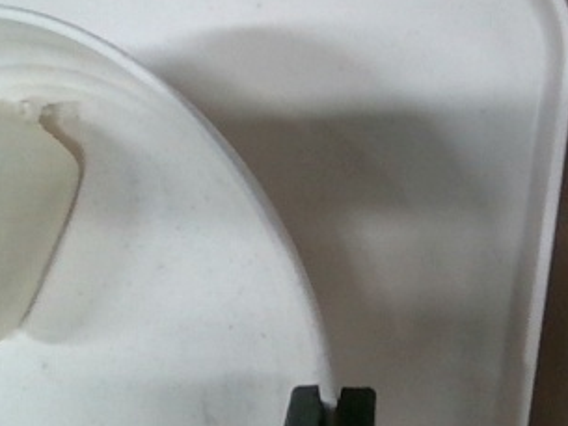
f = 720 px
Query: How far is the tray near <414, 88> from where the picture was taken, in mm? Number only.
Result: 194
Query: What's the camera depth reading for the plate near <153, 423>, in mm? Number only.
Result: 194
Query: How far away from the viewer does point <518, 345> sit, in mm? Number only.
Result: 188
